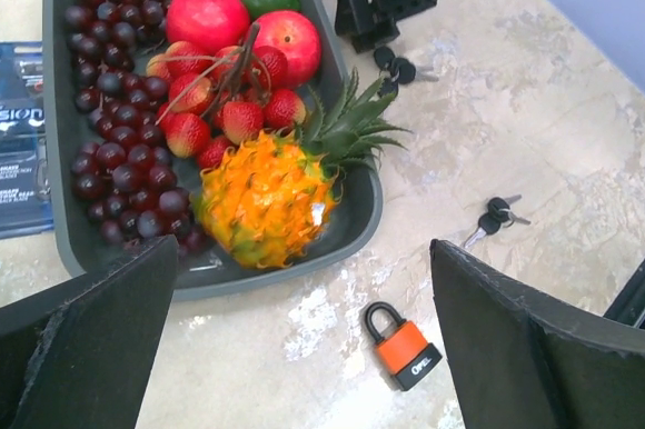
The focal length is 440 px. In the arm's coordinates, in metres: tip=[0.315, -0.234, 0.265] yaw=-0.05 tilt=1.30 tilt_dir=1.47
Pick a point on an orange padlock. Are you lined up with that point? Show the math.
Orange padlock: pixel (407, 348)
Spot straight below the gripper: (257, 331)
Gap right in the image ≈ 0.127 m
Gap up in the image ≈ -0.013 m
Image right, in the arm's axes = (cos(yaw), sin(yaw)) = (cos(-0.05), sin(-0.05)) = (0.999, -0.050)
Image up, in the arm's axes = (-sin(yaw), cos(yaw)) = (0.050, 0.999)
Move = gap right × image right + gap up × image up = 0.127 × (0.999, -0.050) + (-0.013) × (0.050, 0.999) = (0.126, -0.019) m
Target = tip + move = (0.315, -0.234) + (0.126, -0.019) = (0.441, -0.253) m
Distance to move = √(0.126² + (-0.019)²) = 0.127 m
Lined up (within 0.02 m)? 0.127 ≥ 0.02, so no
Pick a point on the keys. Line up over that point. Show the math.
Keys: pixel (493, 222)
Spot straight below the gripper: (257, 331)
Gap right in the image ≈ 0.239 m
Gap up in the image ≈ 0.114 m
Image right, in the arm's axes = (cos(yaw), sin(yaw)) = (cos(-0.05), sin(-0.05)) = (0.999, -0.050)
Image up, in the arm's axes = (-sin(yaw), cos(yaw)) = (0.050, 0.999)
Move = gap right × image right + gap up × image up = 0.239 × (0.999, -0.050) + 0.114 × (0.050, 0.999) = (0.244, 0.102) m
Target = tip + move = (0.315, -0.234) + (0.244, 0.102) = (0.559, -0.132) m
Distance to move = √(0.244² + 0.102²) = 0.264 m
Lined up before the move (within 0.02 m)? 0.264 ≥ 0.02, so no
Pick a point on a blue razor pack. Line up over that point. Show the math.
Blue razor pack: pixel (2, 168)
Spot straight below the gripper: (257, 331)
Gap right in the image ≈ -0.228 m
Gap up in the image ≈ 0.125 m
Image right, in the arm's axes = (cos(yaw), sin(yaw)) = (cos(-0.05), sin(-0.05)) = (0.999, -0.050)
Image up, in the arm's axes = (-sin(yaw), cos(yaw)) = (0.050, 0.999)
Move = gap right × image right + gap up × image up = -0.228 × (0.999, -0.050) + 0.125 × (0.050, 0.999) = (-0.222, 0.136) m
Target = tip + move = (0.315, -0.234) + (-0.222, 0.136) = (0.093, -0.098) m
Distance to move = √((-0.222)² + 0.136²) = 0.260 m
Lined up before the move (within 0.02 m)? 0.260 ≥ 0.02, so no
